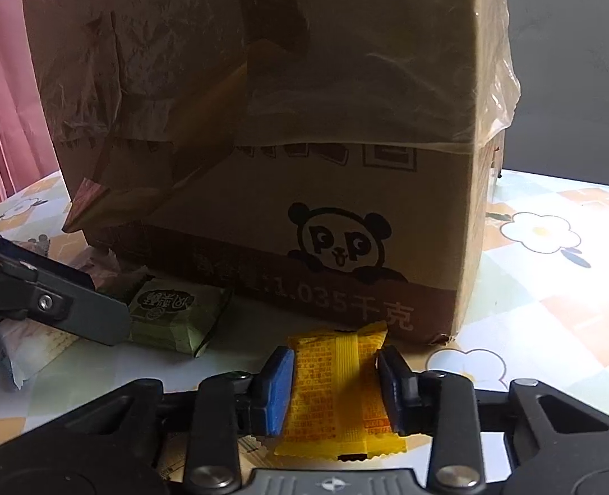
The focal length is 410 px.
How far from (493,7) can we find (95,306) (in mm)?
190

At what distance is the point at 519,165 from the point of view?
1319mm

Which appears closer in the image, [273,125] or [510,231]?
[273,125]

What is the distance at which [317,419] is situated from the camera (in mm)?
126

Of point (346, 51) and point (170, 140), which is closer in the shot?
point (346, 51)

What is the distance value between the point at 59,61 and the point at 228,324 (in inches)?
7.84

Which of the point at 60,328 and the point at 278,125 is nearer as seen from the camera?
the point at 60,328

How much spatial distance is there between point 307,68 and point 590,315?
182 mm

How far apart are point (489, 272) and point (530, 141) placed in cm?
128.2

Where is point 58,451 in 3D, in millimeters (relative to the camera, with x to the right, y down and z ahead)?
(-43, 34, 56)

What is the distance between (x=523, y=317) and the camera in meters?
0.189

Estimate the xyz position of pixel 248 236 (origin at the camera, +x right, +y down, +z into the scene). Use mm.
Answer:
(-27, -6, 205)

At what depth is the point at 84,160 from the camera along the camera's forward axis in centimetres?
25.2

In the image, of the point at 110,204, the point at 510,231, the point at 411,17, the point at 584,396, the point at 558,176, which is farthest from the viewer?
the point at 558,176

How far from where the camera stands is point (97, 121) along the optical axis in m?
0.219

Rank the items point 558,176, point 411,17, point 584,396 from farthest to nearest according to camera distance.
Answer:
point 558,176 → point 584,396 → point 411,17

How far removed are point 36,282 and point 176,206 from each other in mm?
108

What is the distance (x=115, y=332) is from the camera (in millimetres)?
150

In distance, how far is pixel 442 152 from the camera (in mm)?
135

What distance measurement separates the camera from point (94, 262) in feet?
0.971

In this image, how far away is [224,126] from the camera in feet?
0.545

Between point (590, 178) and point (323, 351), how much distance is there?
148.7 centimetres

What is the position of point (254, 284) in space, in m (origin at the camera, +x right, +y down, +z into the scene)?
(-0.027, 0.020, 0.222)
